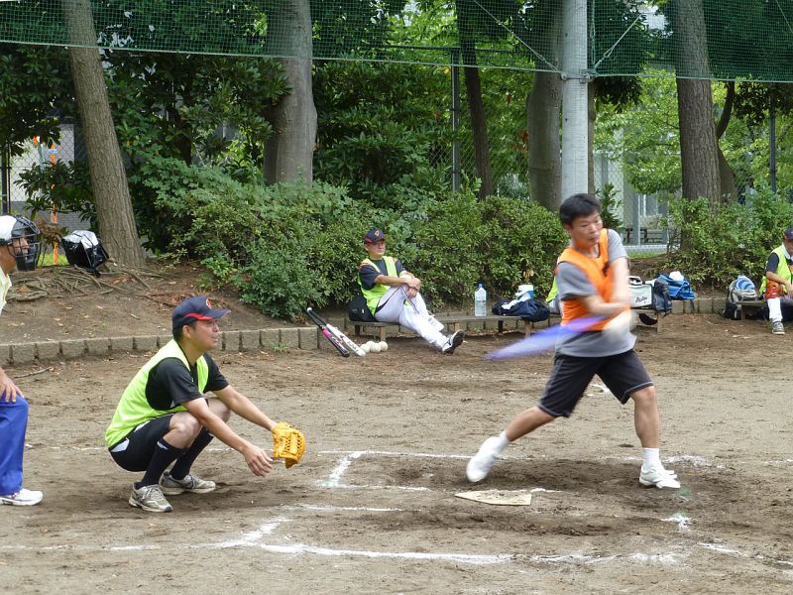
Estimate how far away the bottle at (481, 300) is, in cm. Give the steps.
Opposite edges: (480, 283), (480, 317)
True size ≈ 32.8 cm
Apparent size = 317 − 283 = 34 px
Focal length ≈ 1810 px
Depth = focal length × true size / apparent size = 1810 × 32.8 / 34 = 1746.1 cm
